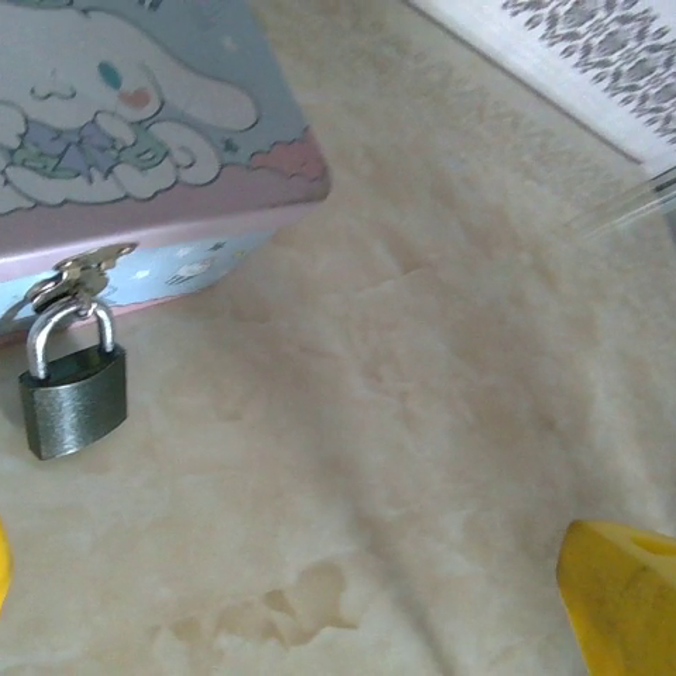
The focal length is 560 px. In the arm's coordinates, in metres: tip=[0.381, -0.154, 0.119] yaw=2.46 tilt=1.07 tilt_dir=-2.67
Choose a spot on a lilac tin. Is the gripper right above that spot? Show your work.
Lilac tin: pixel (21, 134)
Spot straight below the gripper: (79, 577)
Error right in the picture ≈ -0.054 m
Error up in the picture ≈ 0.086 m
Picture right, in the arm's axes = (cos(yaw), sin(yaw)) = (cos(2.46), sin(2.46)) = (-0.777, 0.630)
Picture up, in the arm's axes = (-sin(yaw), cos(yaw)) = (-0.630, -0.777)
Move = error right · picture right + error up · picture up = -0.054 · (-0.777, 0.630) + 0.086 · (-0.630, -0.777) = (-0.012, -0.101) m
Target = tip + move = (0.381, -0.154) + (-0.012, -0.101) = (0.369, -0.255) m
Distance to move = √((-0.012)² + (-0.101)²) = 0.102 m
Lined up (within 0.02 m)? 0.102 ≥ 0.02, so no
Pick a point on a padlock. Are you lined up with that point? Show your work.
Padlock: pixel (73, 393)
Spot straight below the gripper: (79, 577)
Error right in the picture ≈ -0.019 m
Error up in the picture ≈ 0.048 m
Picture right, in the arm's axes = (cos(yaw), sin(yaw)) = (cos(2.46), sin(2.46)) = (-0.777, 0.630)
Picture up, in the arm's axes = (-sin(yaw), cos(yaw)) = (-0.630, -0.777)
Move = error right · picture right + error up · picture up = -0.019 · (-0.777, 0.630) + 0.048 · (-0.630, -0.777) = (-0.015, -0.049) m
Target = tip + move = (0.381, -0.154) + (-0.015, -0.049) = (0.366, -0.203) m
Distance to move = √((-0.015)² + (-0.049)²) = 0.051 m
Lined up (within 0.02 m)? 0.051 ≥ 0.02, so no
